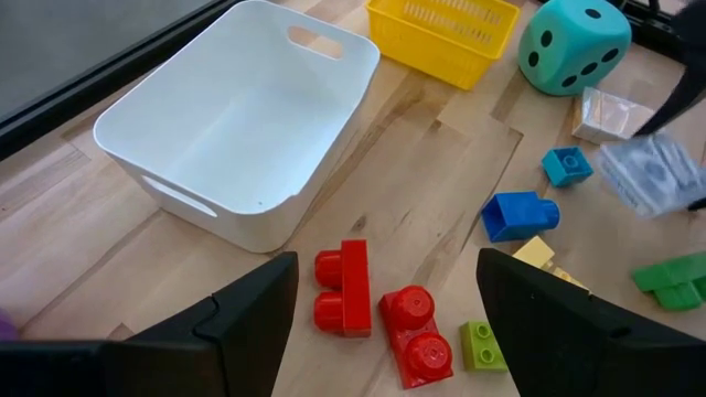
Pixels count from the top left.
> Suppose the teal die located at (x=575, y=43) was the goal and the gripper had been traveling to the left as the camera sees it. Has it stopped short or overshot?
Overshot.
> Would taping a card over the left half of the image leave the white bin located at (x=226, y=132) mostly uncovered?
No.
> Towing the red block located at (x=420, y=346) and the teal die located at (x=575, y=43) away from the lens together, is the red block located at (x=420, y=346) the trailing one?
Yes.
> If paint floods the photo upward from the bottom, does the blue block located at (x=519, y=214) stay clear of it longer than the red block located at (x=420, y=346)?
Yes.
> Splitting the photo down the middle, which half would be safe to throw away if the teal die located at (x=575, y=43) is needed, left or right?
Left.
